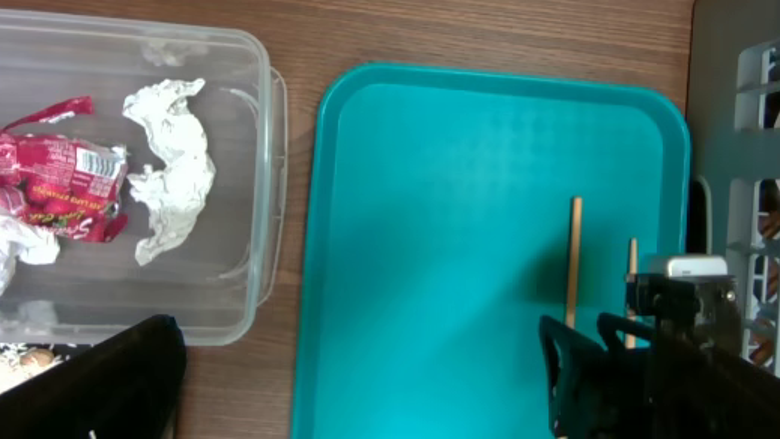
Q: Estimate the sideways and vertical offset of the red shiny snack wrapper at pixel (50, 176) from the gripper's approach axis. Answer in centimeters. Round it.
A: left by 26, then down by 8
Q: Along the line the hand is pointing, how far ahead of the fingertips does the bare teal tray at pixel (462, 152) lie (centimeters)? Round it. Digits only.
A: 29
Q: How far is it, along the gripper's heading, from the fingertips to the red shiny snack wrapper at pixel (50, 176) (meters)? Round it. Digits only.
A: 0.24
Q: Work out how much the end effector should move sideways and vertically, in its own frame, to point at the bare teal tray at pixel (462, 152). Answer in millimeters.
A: right by 35, then down by 90
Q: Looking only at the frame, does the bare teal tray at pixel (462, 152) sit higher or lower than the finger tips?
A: higher
